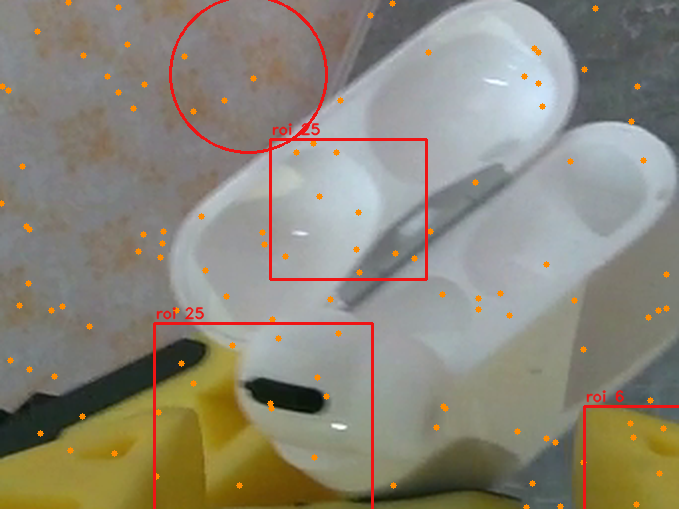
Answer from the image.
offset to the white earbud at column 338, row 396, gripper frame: 1 centimeter left, then 1 centimeter up, then 0 centimeters back
